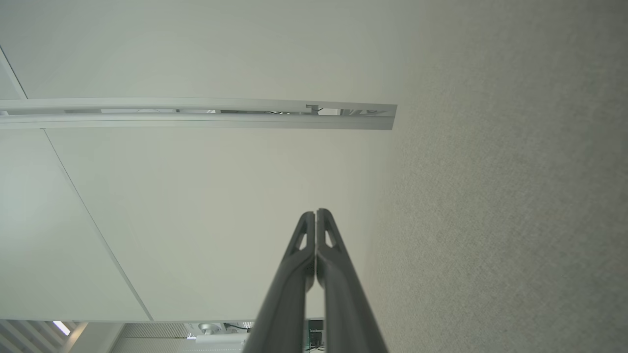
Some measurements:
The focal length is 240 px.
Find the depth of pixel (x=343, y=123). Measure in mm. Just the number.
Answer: 685
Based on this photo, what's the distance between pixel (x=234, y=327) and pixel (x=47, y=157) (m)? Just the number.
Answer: 1.26
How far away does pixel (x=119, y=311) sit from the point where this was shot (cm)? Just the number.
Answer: 107
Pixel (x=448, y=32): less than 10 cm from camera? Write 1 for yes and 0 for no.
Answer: 0
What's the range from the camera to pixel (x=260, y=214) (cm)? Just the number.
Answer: 83
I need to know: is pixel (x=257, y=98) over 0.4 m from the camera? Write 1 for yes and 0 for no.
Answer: 1
